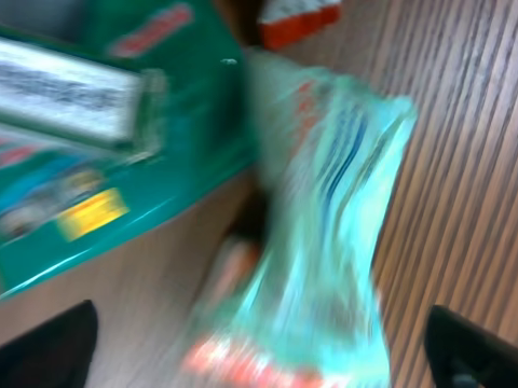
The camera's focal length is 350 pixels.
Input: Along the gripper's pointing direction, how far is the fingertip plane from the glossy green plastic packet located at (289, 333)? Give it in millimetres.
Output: approximately 30 millimetres
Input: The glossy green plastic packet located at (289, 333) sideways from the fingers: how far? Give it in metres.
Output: right by 0.011 metres
